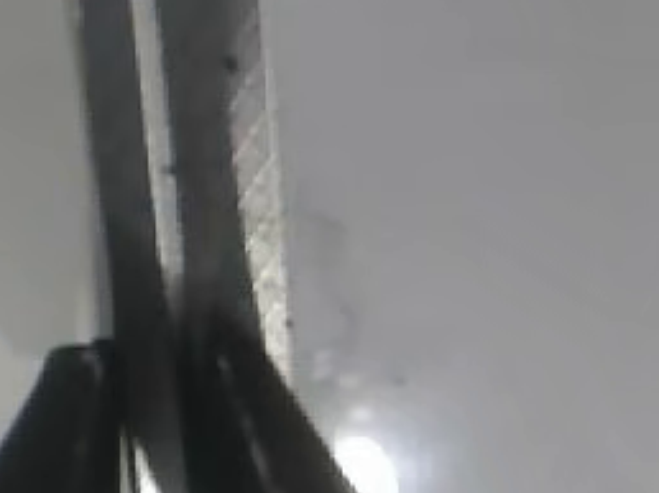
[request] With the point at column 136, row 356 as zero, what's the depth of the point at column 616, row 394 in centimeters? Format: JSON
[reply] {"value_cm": 4.5}
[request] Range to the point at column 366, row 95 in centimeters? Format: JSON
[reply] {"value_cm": 15.7}
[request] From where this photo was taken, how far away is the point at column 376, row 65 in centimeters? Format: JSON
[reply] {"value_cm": 15.5}
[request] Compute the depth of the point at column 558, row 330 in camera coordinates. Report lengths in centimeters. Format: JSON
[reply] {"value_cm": 17.8}
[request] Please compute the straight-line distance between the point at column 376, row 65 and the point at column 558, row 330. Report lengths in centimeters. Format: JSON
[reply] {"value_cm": 4.7}
